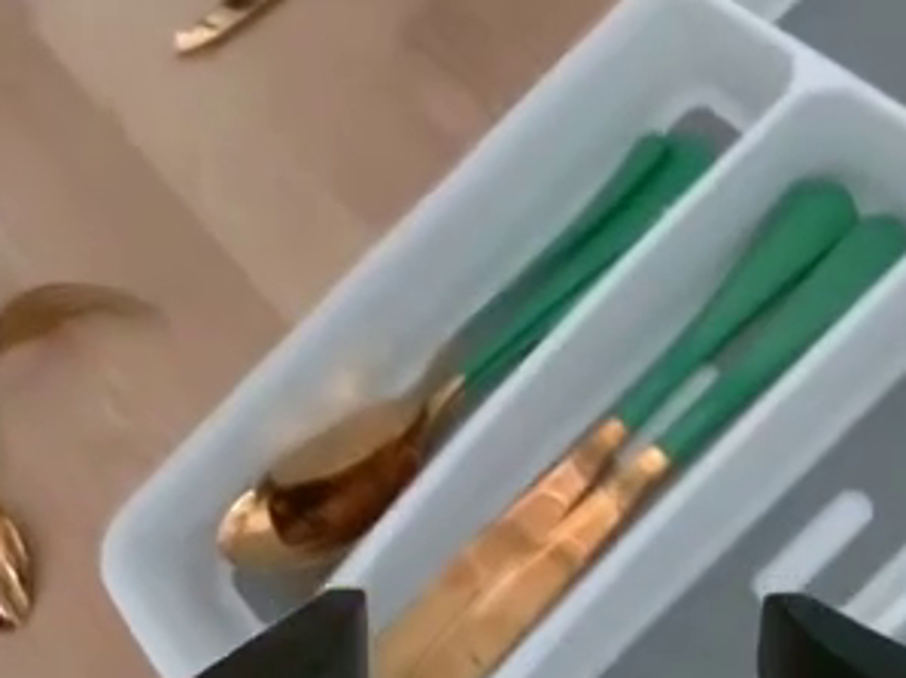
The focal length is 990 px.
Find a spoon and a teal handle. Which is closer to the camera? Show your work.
Spoon: at (56, 302), depth ≈ 40.3 cm
Teal handle: at (831, 281), depth ≈ 29.7 cm
Comparison: 29.7 < 40.3
Answer: teal handle
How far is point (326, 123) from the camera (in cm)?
39.1
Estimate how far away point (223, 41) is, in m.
0.422
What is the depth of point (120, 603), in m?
0.299
